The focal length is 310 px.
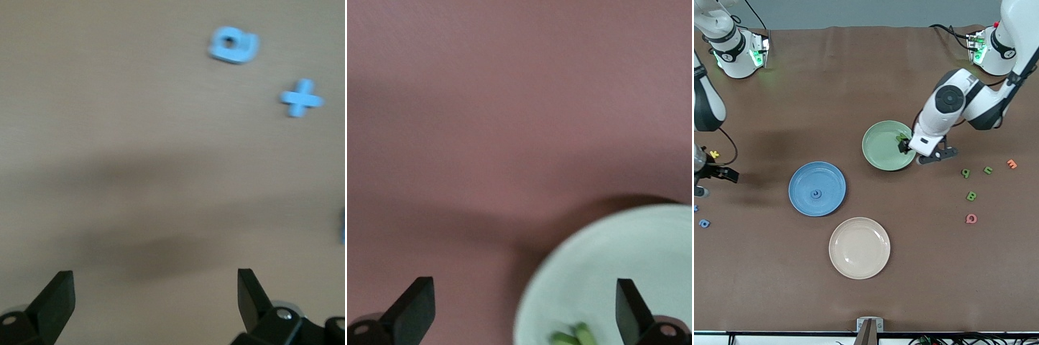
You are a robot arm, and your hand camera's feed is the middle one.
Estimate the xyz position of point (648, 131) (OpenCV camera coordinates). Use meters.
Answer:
(0.087, -0.027, 0.203)

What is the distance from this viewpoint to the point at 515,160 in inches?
8.33

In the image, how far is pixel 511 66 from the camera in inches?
7.78

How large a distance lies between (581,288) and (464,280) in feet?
0.288

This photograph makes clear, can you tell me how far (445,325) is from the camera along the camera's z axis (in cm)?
24.4

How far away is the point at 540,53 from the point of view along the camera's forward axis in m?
0.195

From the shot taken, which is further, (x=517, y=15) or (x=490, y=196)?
(x=490, y=196)

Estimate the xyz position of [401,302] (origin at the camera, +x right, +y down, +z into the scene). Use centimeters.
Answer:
(-4.7, 5.2, 12.7)

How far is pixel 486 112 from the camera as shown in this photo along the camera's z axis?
20.5 centimetres

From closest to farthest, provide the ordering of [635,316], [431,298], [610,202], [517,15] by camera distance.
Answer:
1. [635,316]
2. [431,298]
3. [517,15]
4. [610,202]

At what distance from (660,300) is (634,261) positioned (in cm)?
4.1

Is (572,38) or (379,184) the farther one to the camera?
(379,184)

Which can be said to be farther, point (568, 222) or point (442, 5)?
point (568, 222)

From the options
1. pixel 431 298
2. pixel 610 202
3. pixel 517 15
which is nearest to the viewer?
pixel 431 298

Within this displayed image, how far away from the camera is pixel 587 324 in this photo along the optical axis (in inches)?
9.27

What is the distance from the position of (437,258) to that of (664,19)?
223mm

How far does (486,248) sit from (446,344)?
0.091m

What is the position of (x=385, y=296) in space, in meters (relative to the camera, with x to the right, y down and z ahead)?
(-0.100, 0.094, 0.240)

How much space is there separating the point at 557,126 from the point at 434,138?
8.1cm

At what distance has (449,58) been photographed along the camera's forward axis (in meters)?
0.198

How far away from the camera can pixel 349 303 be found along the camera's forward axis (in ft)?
0.795

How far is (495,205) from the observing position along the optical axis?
22.0cm

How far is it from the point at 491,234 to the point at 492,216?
1.4 centimetres
